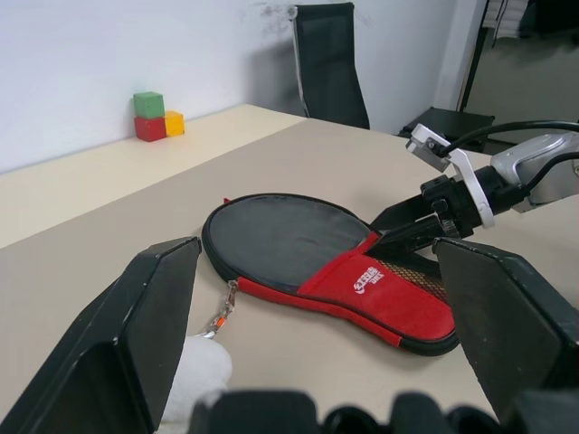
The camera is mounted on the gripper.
Query: Say the depth of the surface at (129, 324). Answer in cm.
Result: 6.0 cm
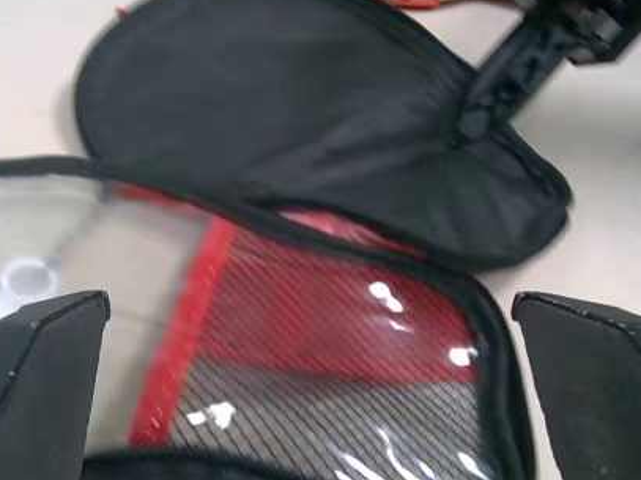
Query: Say the depth of the surface at (618, 10). Answer in cm.
Result: 28.3 cm
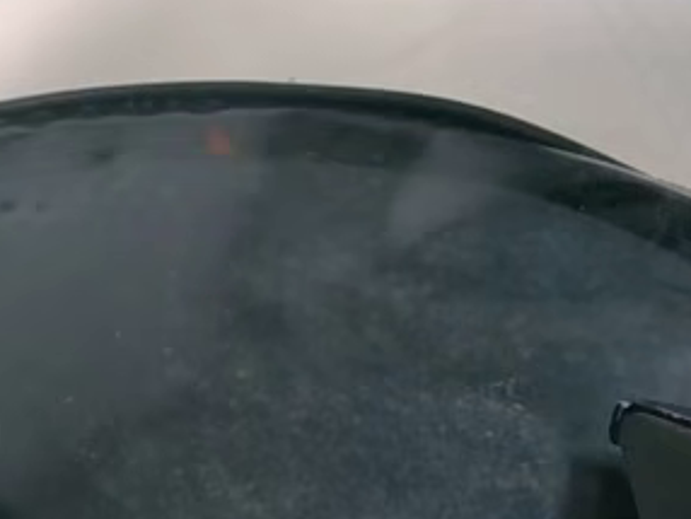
Query: Say the depth of the surface at (361, 160). Answer in cm.
Result: 14.4 cm
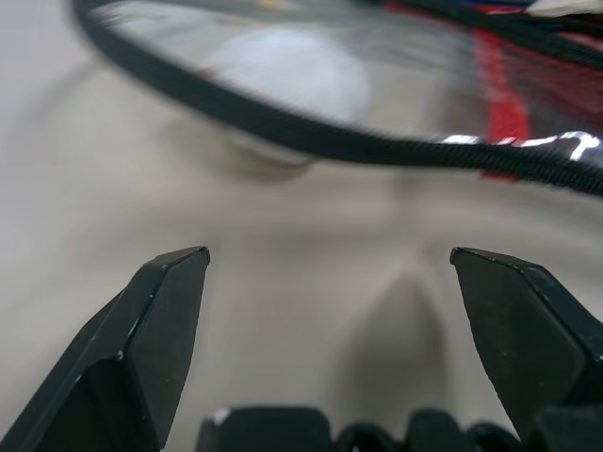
Query: Say the depth of the surface at (336, 324). Answer in cm.
Result: 11.2 cm
